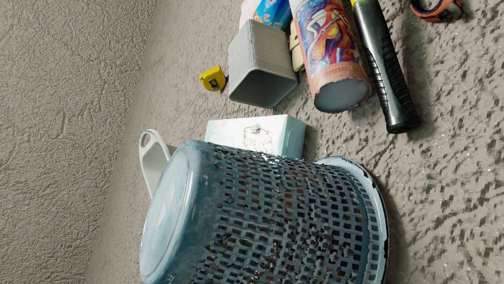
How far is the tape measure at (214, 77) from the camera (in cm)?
87.2
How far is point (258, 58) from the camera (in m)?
0.565
